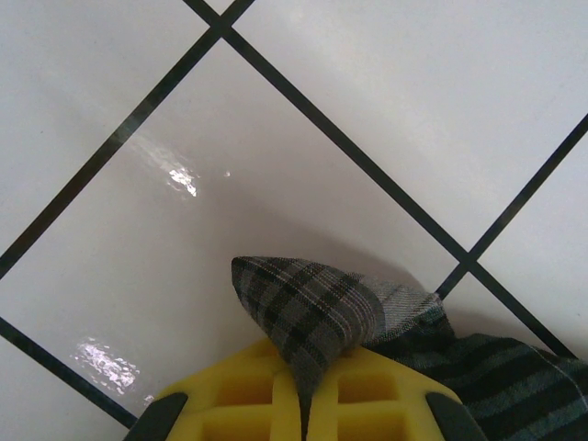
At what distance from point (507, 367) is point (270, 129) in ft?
0.31

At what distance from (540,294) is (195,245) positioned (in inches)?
4.31

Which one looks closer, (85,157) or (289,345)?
(289,345)

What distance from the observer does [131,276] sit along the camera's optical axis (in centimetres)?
10.1

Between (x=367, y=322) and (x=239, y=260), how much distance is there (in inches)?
1.47

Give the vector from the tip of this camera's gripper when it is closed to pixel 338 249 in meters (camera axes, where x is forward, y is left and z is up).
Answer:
(0.014, -0.012, 0.026)

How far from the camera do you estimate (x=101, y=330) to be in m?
0.10

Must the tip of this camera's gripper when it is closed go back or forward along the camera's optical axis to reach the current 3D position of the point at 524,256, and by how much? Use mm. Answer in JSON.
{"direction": "forward", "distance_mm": 21}

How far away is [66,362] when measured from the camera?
3.95 inches

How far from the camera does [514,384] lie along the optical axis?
9.7 cm

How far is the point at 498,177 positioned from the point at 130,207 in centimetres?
11.0

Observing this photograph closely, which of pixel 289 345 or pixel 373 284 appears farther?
pixel 373 284

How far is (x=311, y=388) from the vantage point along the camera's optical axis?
0.217ft

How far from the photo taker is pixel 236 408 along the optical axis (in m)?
0.06

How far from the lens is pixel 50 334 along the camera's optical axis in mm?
100

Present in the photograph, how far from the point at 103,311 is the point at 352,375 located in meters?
0.07

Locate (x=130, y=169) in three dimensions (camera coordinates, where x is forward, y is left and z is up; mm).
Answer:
(100, 44, 15)

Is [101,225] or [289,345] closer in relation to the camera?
[289,345]

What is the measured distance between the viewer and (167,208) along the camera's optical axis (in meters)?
0.10

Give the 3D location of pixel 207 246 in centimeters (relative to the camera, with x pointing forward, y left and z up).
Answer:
(10.3, 2.4, -0.7)

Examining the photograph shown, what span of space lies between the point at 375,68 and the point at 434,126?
0.081 ft

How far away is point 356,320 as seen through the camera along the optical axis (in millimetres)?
82

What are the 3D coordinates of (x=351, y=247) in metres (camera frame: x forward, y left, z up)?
(0.108, -0.018, -0.007)

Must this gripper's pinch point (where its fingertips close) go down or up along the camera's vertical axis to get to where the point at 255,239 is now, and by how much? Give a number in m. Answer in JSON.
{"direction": "up", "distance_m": 0.029}

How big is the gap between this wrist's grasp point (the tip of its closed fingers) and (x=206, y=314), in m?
0.03
